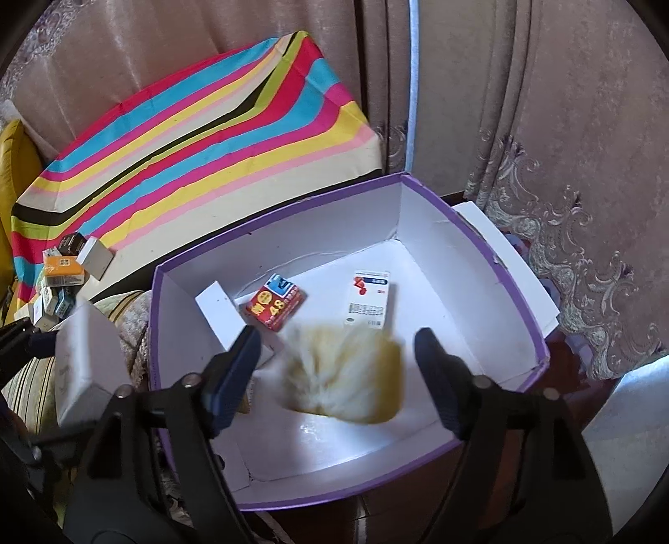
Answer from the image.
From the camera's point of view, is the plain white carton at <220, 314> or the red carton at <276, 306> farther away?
The red carton
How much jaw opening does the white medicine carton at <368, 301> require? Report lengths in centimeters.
4.2 centimeters
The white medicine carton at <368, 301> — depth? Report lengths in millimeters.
263 millimeters
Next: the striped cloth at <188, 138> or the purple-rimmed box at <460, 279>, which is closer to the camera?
The purple-rimmed box
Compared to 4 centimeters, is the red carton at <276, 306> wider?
Yes
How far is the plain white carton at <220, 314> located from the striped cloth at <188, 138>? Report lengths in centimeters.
41.5 centimeters
